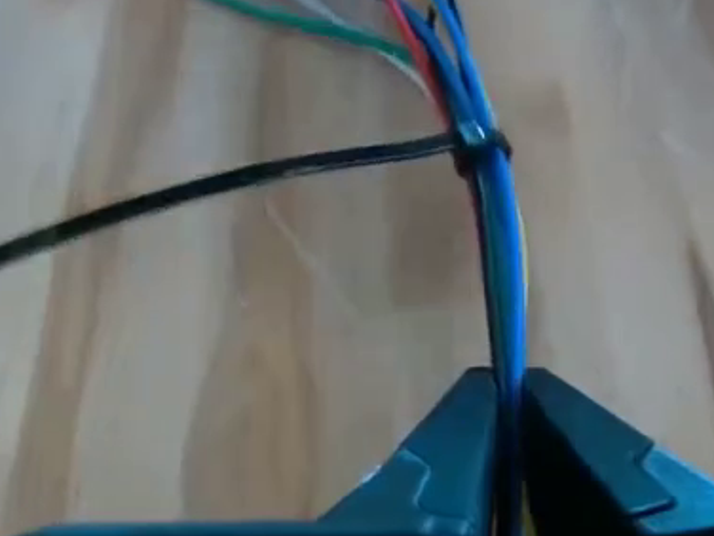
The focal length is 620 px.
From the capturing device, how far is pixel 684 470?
6.2 cm

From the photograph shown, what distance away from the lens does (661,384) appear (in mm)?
104

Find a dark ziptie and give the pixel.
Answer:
[477,145]

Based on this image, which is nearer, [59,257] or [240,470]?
[240,470]

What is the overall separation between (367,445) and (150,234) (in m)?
0.081

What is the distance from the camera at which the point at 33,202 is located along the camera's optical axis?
0.185 meters

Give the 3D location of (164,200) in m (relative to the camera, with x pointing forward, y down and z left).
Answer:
(0.167, -0.017, 0.048)

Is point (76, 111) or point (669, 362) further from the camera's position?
point (76, 111)

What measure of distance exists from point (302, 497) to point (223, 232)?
0.220 feet

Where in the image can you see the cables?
(492, 234)

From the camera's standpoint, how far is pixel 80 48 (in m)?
0.208

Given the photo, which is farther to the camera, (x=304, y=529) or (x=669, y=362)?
(x=669, y=362)

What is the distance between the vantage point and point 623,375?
0.353 ft

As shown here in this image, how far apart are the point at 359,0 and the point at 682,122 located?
9.4 centimetres

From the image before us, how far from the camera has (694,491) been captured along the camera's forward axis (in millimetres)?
58

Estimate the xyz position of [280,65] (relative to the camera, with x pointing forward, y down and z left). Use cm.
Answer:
(17.4, -5.5, 2.0)

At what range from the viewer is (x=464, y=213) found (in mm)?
134

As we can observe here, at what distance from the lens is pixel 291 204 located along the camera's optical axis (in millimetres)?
152
